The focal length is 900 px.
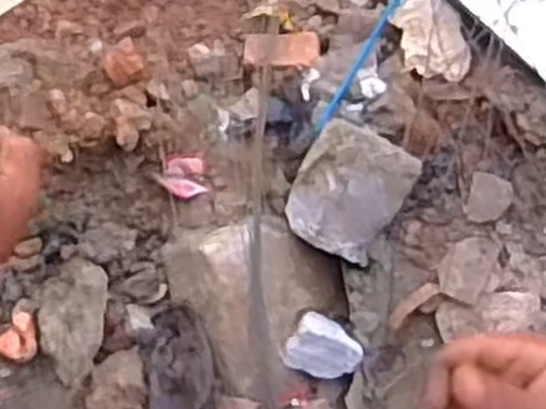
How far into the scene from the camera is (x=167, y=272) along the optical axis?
0.985 m

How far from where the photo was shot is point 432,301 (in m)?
0.943

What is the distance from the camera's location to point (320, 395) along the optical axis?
0.990 metres

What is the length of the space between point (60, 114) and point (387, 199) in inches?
14.06

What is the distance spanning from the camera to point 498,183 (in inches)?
38.42

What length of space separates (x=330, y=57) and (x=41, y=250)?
39.0 centimetres

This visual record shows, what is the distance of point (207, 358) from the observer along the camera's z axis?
929 mm

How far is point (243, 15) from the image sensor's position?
3.505ft

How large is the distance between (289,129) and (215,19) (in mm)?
176

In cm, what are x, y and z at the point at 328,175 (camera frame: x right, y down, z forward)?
(5.9, -3.0, 93.7)

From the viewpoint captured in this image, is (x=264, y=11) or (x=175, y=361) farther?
(x=264, y=11)

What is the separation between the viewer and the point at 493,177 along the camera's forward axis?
98.0 centimetres

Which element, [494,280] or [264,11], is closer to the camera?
[494,280]

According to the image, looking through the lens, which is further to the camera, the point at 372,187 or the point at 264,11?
the point at 264,11

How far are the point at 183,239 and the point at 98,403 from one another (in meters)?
0.193

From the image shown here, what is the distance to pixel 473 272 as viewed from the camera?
94.9cm

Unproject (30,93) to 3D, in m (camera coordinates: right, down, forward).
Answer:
(-0.265, -0.121, 0.989)

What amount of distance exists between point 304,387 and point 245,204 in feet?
0.690

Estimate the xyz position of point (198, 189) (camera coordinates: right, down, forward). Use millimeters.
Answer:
(-82, -16, 989)

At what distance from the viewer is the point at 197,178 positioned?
999 millimetres

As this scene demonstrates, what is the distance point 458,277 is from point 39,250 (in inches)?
17.68
